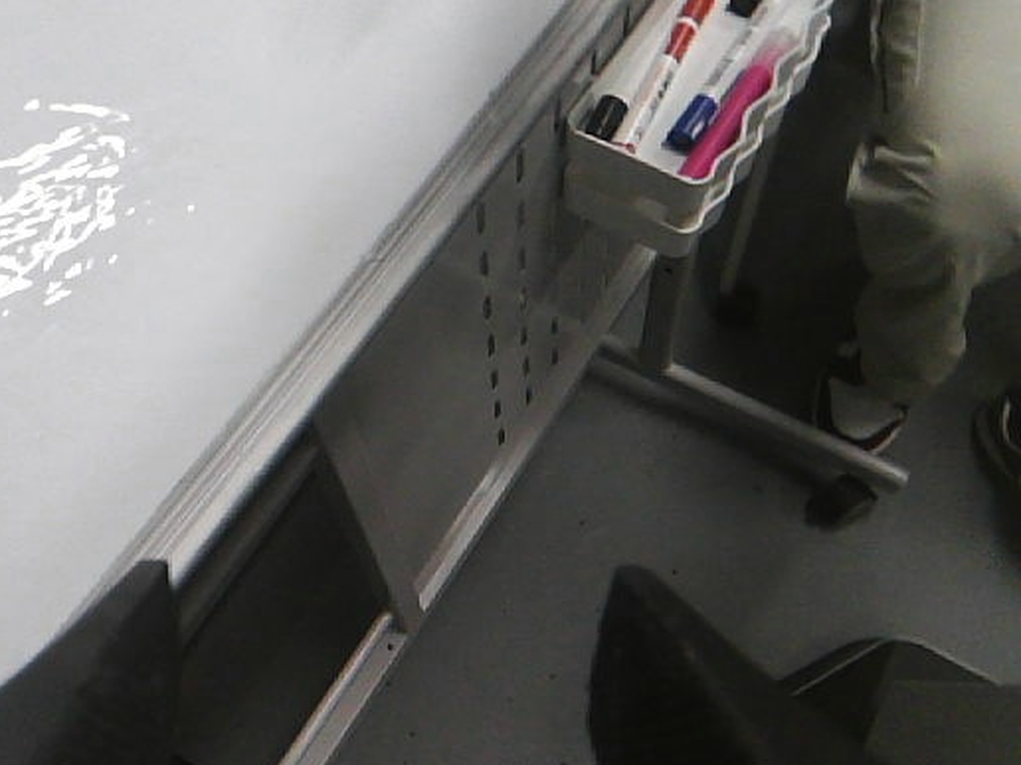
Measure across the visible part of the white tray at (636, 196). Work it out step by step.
Physical size ≈ 9.8 cm
Edges: (632, 33), (775, 127)
Size in the image = √((775 - 632)² + (127 - 33)²) = 171 px
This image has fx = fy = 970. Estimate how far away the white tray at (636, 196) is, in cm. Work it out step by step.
Distance = focal length · physical size / size in the image = 970 · 9.8 / 171 = 55.6 cm
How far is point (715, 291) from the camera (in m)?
1.27
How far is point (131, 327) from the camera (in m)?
0.28
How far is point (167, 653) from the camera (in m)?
0.10
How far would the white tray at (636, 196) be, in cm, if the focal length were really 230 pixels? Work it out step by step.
Distance = focal length · physical size / size in the image = 230 · 9.8 / 171 = 13.2 cm
